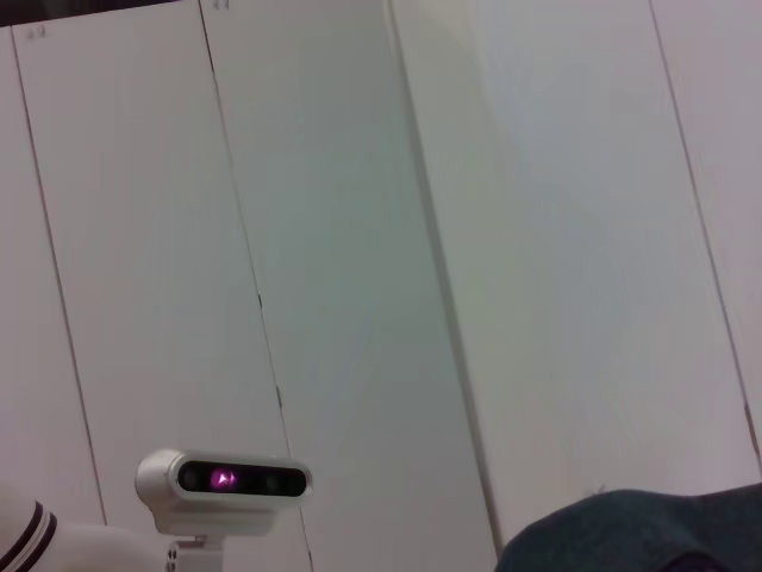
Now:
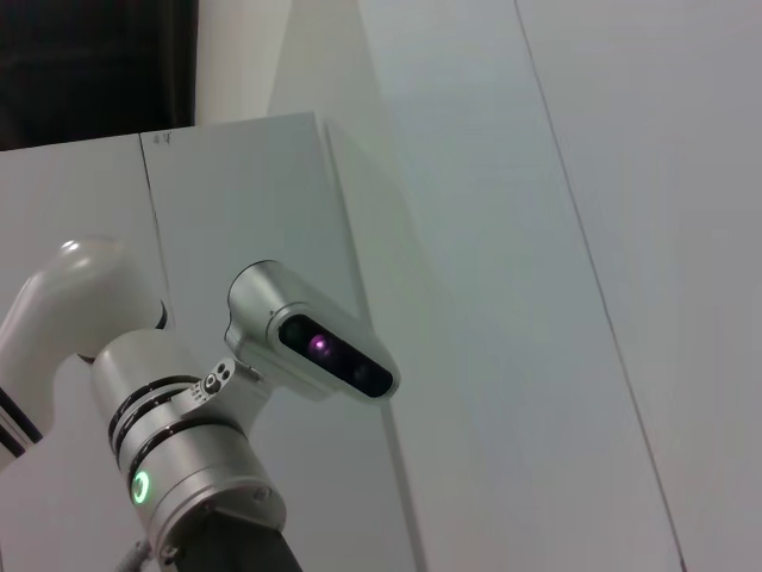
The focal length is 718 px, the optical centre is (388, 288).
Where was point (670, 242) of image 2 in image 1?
out of view
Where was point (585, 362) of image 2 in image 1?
[658, 211]
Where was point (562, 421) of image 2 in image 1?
[629, 272]
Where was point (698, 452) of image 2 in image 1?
out of view
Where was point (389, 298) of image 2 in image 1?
[451, 164]
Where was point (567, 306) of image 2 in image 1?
[643, 154]
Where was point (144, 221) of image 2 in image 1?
[205, 85]
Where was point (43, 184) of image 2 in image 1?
[105, 46]
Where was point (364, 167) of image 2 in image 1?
[429, 25]
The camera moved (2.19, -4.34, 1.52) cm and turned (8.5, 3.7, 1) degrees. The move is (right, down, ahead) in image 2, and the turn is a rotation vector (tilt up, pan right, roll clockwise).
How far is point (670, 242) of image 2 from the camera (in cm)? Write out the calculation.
Same point in image 1: out of view, so can't triangulate
Depth by eye ≈ 54.9 cm
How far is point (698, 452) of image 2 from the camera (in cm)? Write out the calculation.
Same point in image 1: out of view, so can't triangulate
Depth by eye ≈ 55.8 cm
